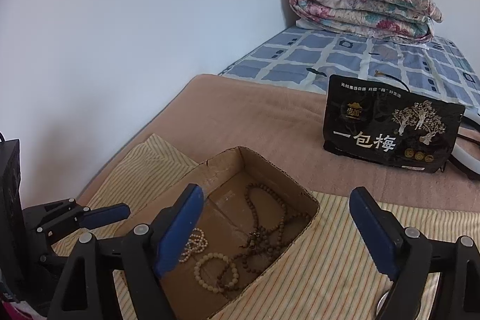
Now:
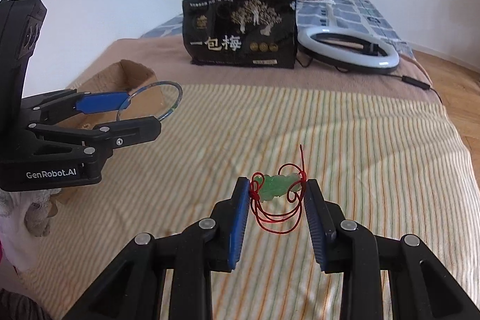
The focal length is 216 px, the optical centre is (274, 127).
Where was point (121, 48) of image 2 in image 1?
[210, 93]
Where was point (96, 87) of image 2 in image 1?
[205, 176]
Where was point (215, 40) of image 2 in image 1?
[367, 137]
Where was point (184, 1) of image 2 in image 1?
[332, 77]
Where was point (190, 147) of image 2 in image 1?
[359, 289]
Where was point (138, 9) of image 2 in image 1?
[224, 36]
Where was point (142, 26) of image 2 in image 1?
[228, 57]
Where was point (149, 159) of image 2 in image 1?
[314, 303]
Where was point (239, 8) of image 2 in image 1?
[405, 108]
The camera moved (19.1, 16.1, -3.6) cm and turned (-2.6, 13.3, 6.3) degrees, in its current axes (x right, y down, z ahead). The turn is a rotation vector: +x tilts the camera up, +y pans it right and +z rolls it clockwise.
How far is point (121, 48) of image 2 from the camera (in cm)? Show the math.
In image 1: (210, 93)
Lens distortion: too large to triangulate
Depth ≈ 54.4 cm
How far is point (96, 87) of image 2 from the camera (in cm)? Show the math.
In image 1: (205, 176)
Lens distortion: too large to triangulate
Depth ≈ 32.2 cm
